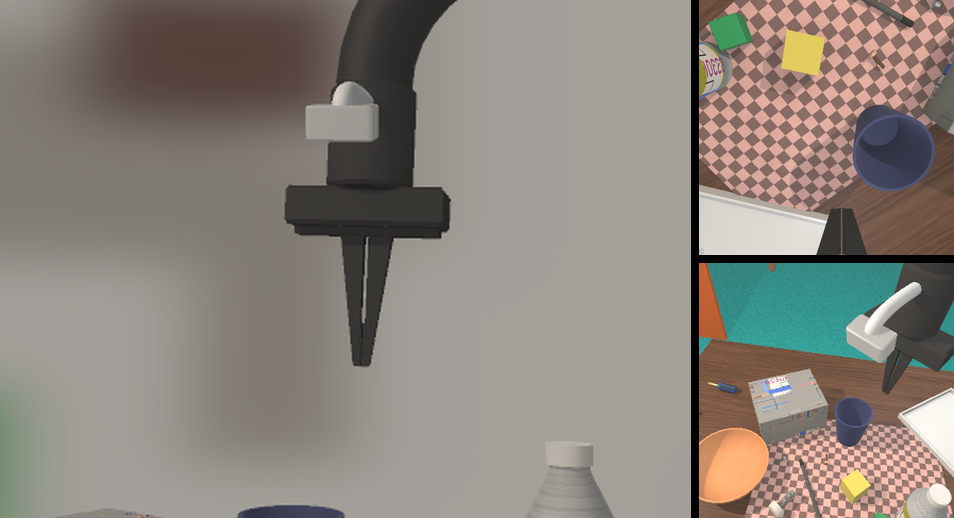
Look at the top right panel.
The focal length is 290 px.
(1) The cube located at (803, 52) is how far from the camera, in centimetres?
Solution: Roughly 30.7cm from the viewpoint.
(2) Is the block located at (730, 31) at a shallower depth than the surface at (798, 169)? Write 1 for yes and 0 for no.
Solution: 1
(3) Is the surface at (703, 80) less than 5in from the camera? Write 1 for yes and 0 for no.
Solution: 0
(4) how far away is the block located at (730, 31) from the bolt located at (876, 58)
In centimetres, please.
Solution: About 16.3cm.
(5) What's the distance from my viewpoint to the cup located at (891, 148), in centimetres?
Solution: Close to 35.9cm.
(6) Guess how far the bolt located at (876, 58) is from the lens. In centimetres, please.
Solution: 34.0cm from the camera.
